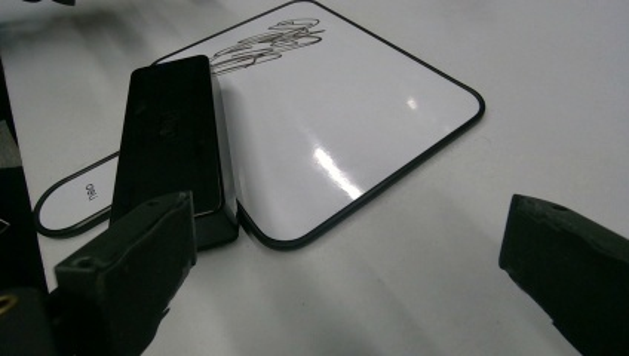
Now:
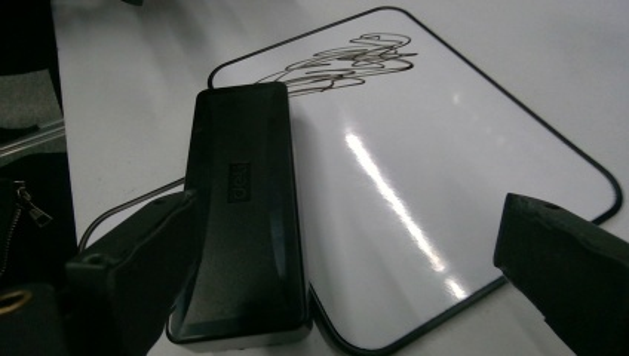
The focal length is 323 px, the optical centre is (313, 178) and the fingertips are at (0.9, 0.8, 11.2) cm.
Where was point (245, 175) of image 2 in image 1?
[173, 122]
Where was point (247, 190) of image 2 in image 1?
[174, 132]
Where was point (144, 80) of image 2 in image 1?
[88, 81]
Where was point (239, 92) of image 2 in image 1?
[167, 66]
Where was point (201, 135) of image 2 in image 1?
[134, 100]
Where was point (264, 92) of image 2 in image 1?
[189, 63]
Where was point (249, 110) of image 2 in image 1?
[176, 78]
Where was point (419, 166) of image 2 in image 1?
[326, 108]
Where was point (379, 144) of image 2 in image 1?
[294, 98]
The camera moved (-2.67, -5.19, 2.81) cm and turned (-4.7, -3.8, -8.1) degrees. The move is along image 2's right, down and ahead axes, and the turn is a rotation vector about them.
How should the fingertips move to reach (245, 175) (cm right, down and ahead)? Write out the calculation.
Same point in image 1: (173, 122)
Lens distortion: small
Without the rotation = (173, 122) rotated by (4.7, 3.8, 8.1) degrees = (206, 78)
Parallax in y = 78 - 175 = -97 px
Pixels from centre = 78 - 178 = -100 px
Depth = (focal length * move down - pixels from centre * move ahead) / parallax = (323 * (-5.19) - (-100) * 2.81) / (-97) = (-1676.37 - (-281)) / (-97) = -1395.37 / (-97) = 14.4 cm
Right of the camera = (x - centre x) * depth / focal length = (245 - 313) * 14.4 / 323 = -3.0 cm
Down from the camera = (y - centre y) * depth / focal length = (175 - 178) * 14.4 / 323 = -0.1 cm
From the fingertips = (right, down, depth) - fingertips = (-3.0, -0.1, 14.4) - (0.9, 0.8, 11.2) = (-3.9, -0.9, 3.2) cm
Is that point where the fingertips would close? no
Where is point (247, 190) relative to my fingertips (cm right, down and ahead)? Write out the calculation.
Same point in image 1: (174, 132)
Lens distortion: small
Without the rotation = (174, 132) rotated by (4.7, 3.8, 8.1) degrees = (206, 89)
Parallax in y = 89 - 190 = -101 px
Pixels from centre = 89 - 178 = -89 px
Depth = (focal length * move down - pixels from centre * move ahead) / parallax = (323 * (-5.19) - (-89) * 2.81) / (-101) = (-1676.37 - (-250.09)) / (-101) = -1426.28 / (-101) = 14.1 cm
Right of the camera = (x - centre x) * depth / focal length = (247 - 313) * 14.1 / 323 = -2.9 cm
Down from the camera = (y - centre y) * depth / focal length = (190 - 178) * 14.1 / 323 = 0.5 cm
From the fingertips = (right, down, depth) - fingertips = (-2.9, 0.5, 14.1) - (0.9, 0.8, 11.2) = (-3.8, -0.3, 2.9) cm
Is that point where the fingertips would close? no
